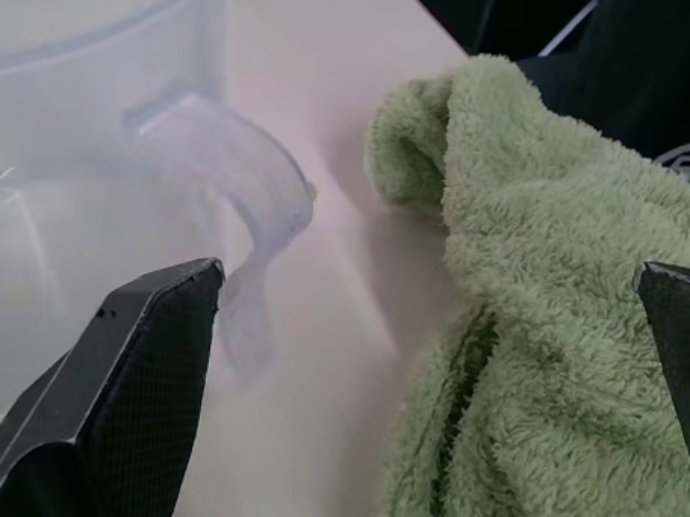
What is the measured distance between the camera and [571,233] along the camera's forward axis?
141 mm

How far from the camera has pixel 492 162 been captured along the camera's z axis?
164mm

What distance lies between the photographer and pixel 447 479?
0.134 metres

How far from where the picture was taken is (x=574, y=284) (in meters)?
0.134

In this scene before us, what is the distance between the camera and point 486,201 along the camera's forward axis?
15.3 cm

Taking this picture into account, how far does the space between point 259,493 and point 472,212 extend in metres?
0.086

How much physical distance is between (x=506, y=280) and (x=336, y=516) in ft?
0.220

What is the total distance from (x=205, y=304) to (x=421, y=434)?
0.233 feet

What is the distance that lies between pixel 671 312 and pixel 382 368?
0.087m

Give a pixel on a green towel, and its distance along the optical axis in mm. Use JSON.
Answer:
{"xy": [565, 339], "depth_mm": 125}

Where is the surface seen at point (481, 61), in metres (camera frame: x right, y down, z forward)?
(0.042, -0.060, 0.182)

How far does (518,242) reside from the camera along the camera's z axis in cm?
14.3

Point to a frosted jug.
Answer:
[37,232]

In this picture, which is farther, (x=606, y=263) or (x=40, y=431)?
(x=606, y=263)

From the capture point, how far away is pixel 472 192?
157 mm

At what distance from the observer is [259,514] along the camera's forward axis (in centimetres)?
13.8

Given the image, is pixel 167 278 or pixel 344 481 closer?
pixel 167 278

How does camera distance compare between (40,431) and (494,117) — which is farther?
(494,117)

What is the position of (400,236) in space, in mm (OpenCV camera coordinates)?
(18, -7, 200)
